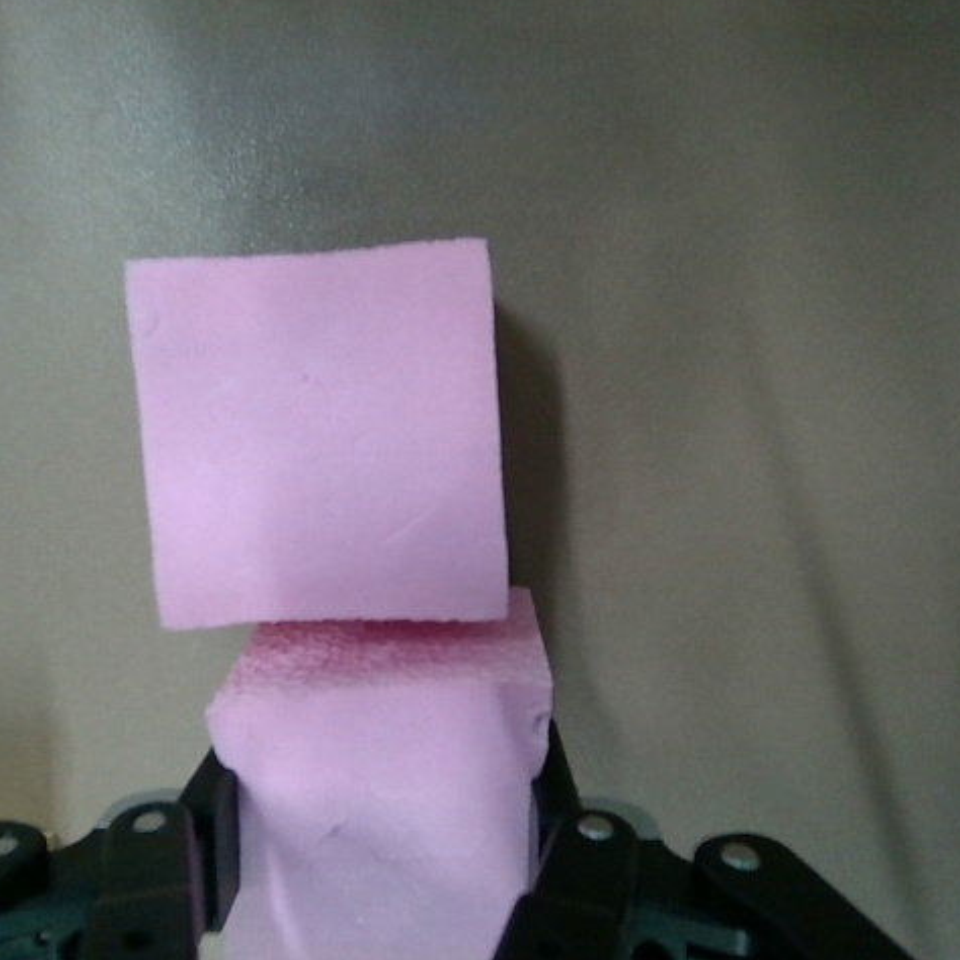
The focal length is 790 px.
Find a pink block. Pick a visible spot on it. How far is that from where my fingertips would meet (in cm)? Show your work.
Where the fingertips would meet: pixel (392, 781), depth ≈ 16.4 cm
Pink block: pixel (383, 744), depth ≈ 12.9 cm
Ahead = object depth − fingertip depth = 12.9 − 16.4 = -3.5 cm
Right of the fingertips ≈ 0.1 cm
Down from the fingertips ≈ -1.9 cm
Total distance = √(ahead² + right² + down²) = √((-3.5)² + 0.1² + (-1.9)²) = 4.0 cm
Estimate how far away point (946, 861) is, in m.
0.195
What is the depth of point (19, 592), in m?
0.193
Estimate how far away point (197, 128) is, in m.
0.179
